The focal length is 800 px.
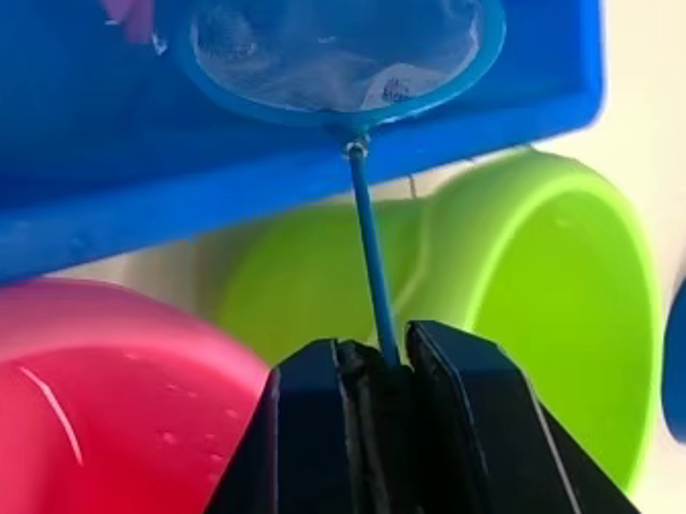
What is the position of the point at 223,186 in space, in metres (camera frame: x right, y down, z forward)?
(-0.024, -0.014, 0.164)

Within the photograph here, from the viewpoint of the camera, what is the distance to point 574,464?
2.56 inches

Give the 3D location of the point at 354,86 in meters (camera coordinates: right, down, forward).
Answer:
(0.002, -0.037, 0.181)

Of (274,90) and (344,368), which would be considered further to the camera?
(274,90)

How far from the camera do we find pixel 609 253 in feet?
0.842

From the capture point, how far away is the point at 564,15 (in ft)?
0.800

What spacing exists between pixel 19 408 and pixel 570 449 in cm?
14.1

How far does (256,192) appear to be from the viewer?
0.171 m

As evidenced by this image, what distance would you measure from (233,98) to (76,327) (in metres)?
0.078

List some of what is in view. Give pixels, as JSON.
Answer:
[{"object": "net", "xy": [344, 21]}]

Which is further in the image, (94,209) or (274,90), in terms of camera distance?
(274,90)

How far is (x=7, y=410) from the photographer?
0.565 feet

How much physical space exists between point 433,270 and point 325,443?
5.06 inches

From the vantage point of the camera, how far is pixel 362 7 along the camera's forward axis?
0.631 ft

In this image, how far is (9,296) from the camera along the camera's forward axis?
11.6cm

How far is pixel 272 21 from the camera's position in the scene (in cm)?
19.3

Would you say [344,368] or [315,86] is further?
[315,86]
